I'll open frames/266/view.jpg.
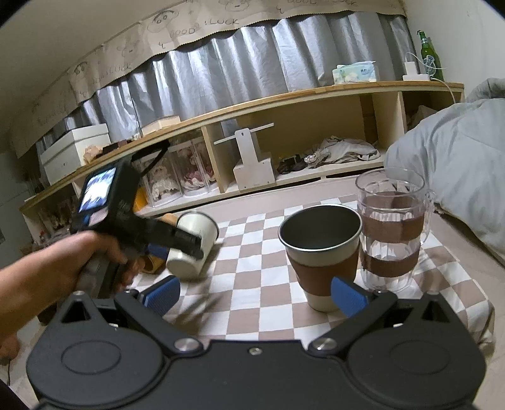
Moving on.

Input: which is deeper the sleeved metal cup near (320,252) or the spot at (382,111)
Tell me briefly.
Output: Probably the spot at (382,111).
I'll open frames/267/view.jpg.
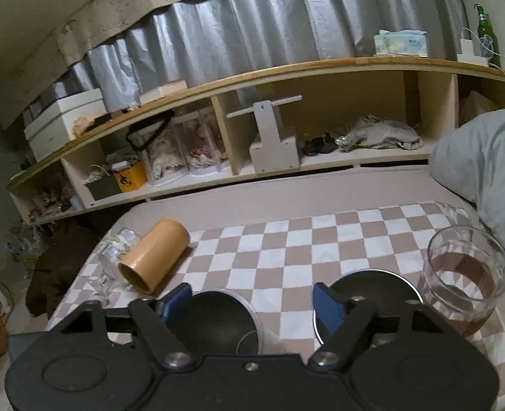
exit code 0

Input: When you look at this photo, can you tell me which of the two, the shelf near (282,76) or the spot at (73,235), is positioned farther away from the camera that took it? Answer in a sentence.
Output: The spot at (73,235) is further away.
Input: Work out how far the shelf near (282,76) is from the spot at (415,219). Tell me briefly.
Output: About 46.2 cm apart.
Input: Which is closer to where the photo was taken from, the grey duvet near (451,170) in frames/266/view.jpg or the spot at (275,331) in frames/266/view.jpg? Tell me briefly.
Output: The spot at (275,331) in frames/266/view.jpg, I think.
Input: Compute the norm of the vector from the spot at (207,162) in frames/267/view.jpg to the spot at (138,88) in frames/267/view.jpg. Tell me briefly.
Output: approx 57.0 cm
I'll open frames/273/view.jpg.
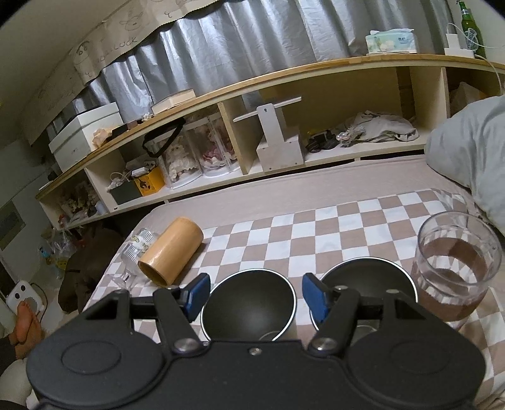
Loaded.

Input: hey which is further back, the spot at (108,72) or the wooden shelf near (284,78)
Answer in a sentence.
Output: The spot at (108,72) is deeper.
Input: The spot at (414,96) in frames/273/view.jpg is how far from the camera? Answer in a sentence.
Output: It's roughly 66.8 cm from the lens.
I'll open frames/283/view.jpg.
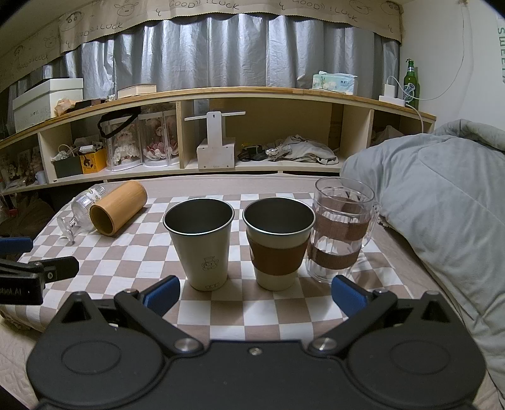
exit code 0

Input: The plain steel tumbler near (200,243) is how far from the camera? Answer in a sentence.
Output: It's roughly 24.4 cm from the lens.
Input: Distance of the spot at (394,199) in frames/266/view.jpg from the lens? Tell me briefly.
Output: About 18.8 cm from the camera.
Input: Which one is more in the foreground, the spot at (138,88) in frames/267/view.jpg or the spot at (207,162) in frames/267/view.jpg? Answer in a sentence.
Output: It's the spot at (207,162) in frames/267/view.jpg.
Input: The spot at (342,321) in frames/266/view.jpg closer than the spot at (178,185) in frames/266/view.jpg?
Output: Yes.
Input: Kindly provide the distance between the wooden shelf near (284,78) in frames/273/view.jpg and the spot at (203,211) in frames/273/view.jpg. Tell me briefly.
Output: approx 43.9 cm
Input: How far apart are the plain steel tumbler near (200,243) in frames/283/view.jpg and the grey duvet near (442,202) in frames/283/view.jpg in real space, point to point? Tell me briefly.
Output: Straight line: 48.8 cm.
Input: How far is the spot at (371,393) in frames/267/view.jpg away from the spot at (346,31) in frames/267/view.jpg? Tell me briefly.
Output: 101.7 cm or so.
